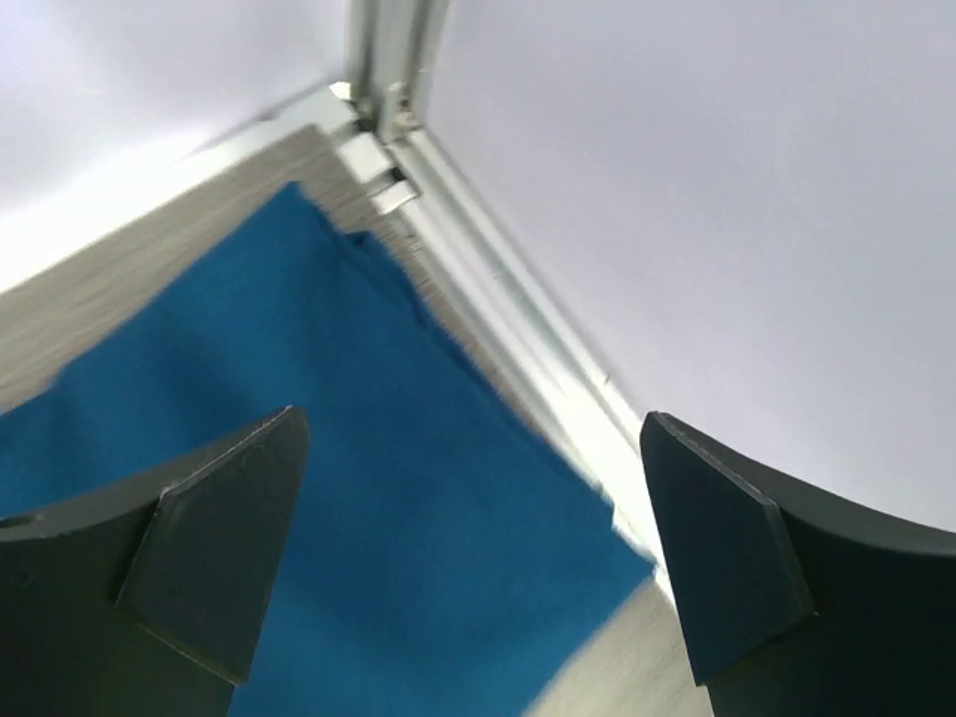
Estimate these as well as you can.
**Compute the distance between the fingertips and the blue cloth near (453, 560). I need it in centimeters. Roughly is fine. Use a full sentence.**
The straight-line distance between the gripper tips and the blue cloth is 11 cm.

